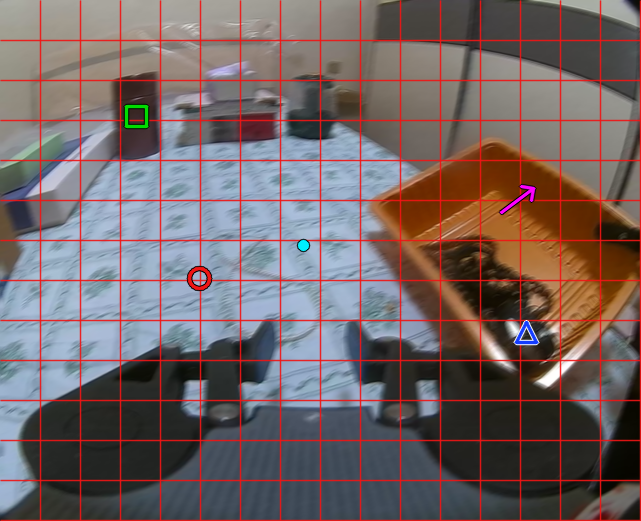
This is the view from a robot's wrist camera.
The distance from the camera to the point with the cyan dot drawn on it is 33.5 centimetres.
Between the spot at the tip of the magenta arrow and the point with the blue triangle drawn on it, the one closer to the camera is the point with the blue triangle drawn on it.
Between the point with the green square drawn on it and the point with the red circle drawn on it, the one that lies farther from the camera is the point with the green square drawn on it.
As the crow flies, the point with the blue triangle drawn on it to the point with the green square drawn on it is 73.4 centimetres.
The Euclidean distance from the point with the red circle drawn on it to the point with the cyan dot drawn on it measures 12.1 centimetres.
